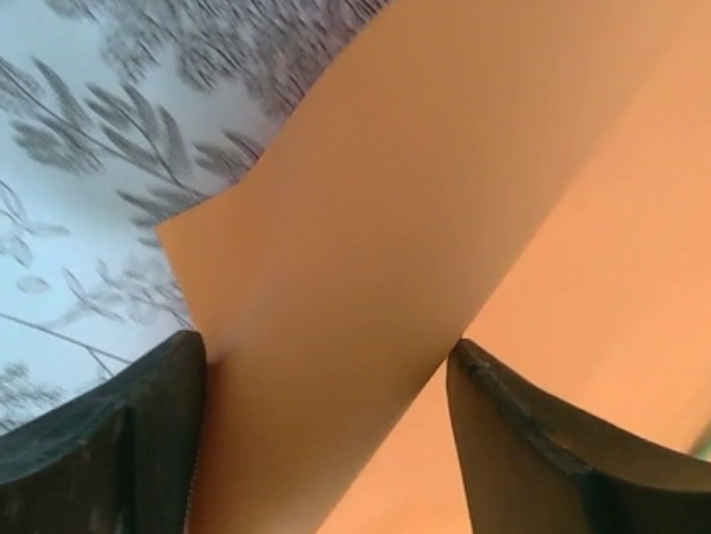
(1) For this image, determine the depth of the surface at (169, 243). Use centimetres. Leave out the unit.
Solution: 16.2
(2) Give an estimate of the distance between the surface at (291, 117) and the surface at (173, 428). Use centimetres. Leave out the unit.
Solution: 7.9
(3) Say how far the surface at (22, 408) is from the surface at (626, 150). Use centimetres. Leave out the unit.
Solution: 18.6
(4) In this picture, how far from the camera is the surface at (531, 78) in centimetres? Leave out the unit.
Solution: 15.7
